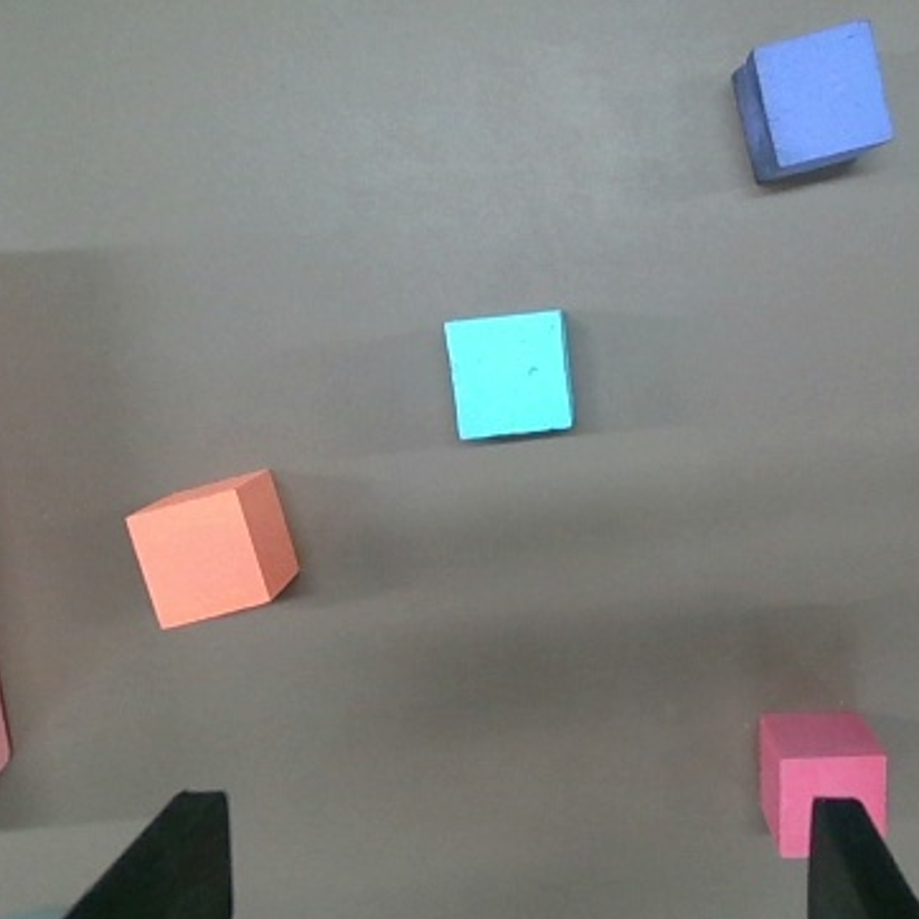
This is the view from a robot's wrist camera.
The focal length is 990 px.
If the robot picked up the free block at pixel 813,752, it would carry it to the orange block at pixel 214,549 by moving it to the left in the frame.
The free block at pixel 813,752 is the target; the vertical direction the orange block at pixel 214,549 needs to travel in the image is down.
